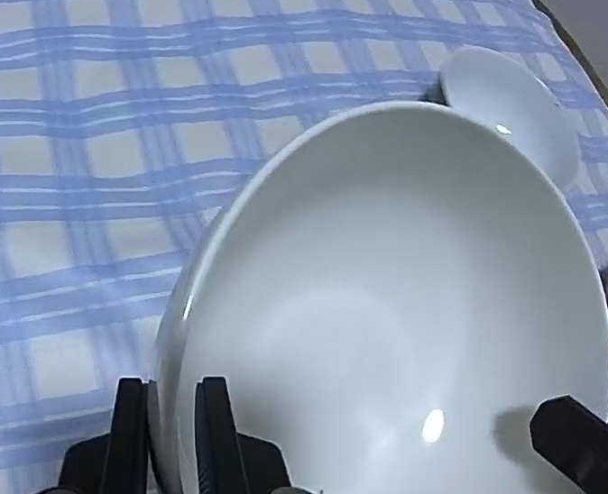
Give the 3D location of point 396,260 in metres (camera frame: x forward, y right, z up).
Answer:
(0.167, 0.028, -0.004)

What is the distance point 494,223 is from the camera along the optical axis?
0.527 ft

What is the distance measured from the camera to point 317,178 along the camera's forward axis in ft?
0.451

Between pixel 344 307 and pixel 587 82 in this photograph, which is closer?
pixel 344 307

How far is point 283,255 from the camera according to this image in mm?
149

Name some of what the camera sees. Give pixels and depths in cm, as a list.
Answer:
- large white bowl [380,333]: 17.2 cm

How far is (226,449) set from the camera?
3.57 inches

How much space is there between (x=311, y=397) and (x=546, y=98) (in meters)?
0.303

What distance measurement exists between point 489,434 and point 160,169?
0.211 meters

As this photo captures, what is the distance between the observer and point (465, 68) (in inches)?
13.74

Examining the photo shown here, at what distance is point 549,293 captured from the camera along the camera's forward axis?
16.2 centimetres

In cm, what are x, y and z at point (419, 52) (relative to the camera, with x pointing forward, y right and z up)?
(40.1, 9.3, 14.5)

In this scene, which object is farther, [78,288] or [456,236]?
[78,288]

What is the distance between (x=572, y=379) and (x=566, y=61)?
0.464 metres

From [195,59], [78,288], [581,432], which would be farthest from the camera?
[195,59]

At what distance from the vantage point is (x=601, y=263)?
0.385 metres

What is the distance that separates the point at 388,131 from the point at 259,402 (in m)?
0.081

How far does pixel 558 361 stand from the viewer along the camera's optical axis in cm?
16.2
